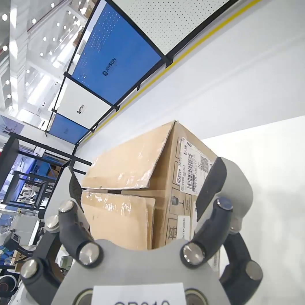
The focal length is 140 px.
[request] Quick one: depth of the spot at <83, 81> in feet? No need to be exact.
[reply] 9
[request] Does the spot at <164, 121> fall at a range of less than 10ft from the camera?
[reply] Yes
[request] For this image, determine the depth of the spot at <216, 66>. Report lengths in feet. No need to be exact.
[reply] 4
[request] Not the pixel distance, the real one: how far is the spot at <94, 219> from the spot at <83, 81> in feet? No need to be exact.
[reply] 10
[request] Roughly how far is the spot at <179, 17> from the spot at <164, 121> in the actual scene in feet? No need to be exact.
[reply] 4
[request] How far is the spot at <94, 219> from me, looking through this camera in feet? No need to be exact.
[reply] 1
[request] From where this photo was taken, how far away is the spot at <179, 17> in feet? No need to be exact.
[reply] 5
[request] By what amount is the spot at <108, 15> deeper than the spot at <300, 179> in feet? No need to be exact.
[reply] 5
